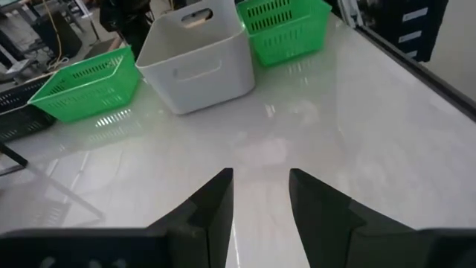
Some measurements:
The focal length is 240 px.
Question: I need to point straight at the green basket at pixel x=90, y=88. How much left/right, how much up/down?
Answer: Left: 23.4 centimeters, up: 0.1 centimeters.

Question: how much distance between gripper fingers and the white basket at pixel x=194, y=64
Answer: ~19.8 centimeters.

Question: How far does the arm still need to advance before the fingertips are even with the green basket at pixel x=90, y=88?
Answer: ~26.2 centimeters.

